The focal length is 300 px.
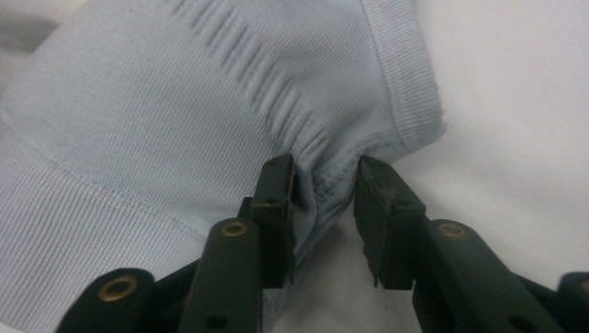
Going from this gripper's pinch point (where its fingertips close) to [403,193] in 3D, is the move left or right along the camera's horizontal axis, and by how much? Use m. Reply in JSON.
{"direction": "right", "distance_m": 0.020}

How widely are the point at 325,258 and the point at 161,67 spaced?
0.275ft

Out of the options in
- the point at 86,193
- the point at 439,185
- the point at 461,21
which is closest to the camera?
the point at 86,193

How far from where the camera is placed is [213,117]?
101 millimetres

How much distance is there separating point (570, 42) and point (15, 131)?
8.77 inches

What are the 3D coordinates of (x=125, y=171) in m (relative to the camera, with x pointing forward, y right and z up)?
(0.097, -0.054, -0.002)

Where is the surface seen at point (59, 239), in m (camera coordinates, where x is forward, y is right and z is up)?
(0.094, -0.074, -0.023)

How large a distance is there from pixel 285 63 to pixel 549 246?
118 mm

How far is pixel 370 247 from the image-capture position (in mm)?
84

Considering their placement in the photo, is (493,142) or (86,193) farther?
(493,142)

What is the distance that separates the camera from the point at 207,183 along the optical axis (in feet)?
0.341

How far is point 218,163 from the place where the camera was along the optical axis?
4.11 inches

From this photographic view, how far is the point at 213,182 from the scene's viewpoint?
10.5 centimetres

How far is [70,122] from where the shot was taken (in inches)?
3.72

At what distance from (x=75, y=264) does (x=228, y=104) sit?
7.1cm

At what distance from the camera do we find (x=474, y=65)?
0.456ft

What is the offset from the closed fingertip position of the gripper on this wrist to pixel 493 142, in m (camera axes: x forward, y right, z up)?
(0.014, 0.075, 0.017)

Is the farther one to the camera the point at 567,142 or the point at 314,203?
the point at 567,142

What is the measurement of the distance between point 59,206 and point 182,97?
0.167ft

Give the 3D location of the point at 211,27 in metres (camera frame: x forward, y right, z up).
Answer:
(0.099, -0.027, 0.046)

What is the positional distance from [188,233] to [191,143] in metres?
0.030

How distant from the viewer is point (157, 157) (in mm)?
98

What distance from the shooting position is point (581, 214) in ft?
0.374

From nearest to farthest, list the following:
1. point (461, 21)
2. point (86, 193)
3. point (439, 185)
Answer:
1. point (86, 193)
2. point (439, 185)
3. point (461, 21)

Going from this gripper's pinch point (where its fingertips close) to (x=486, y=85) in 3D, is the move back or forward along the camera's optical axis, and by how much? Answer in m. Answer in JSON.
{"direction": "forward", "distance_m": 0.023}

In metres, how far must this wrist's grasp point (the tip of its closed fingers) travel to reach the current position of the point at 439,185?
0.052

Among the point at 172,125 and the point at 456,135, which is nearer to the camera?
the point at 172,125
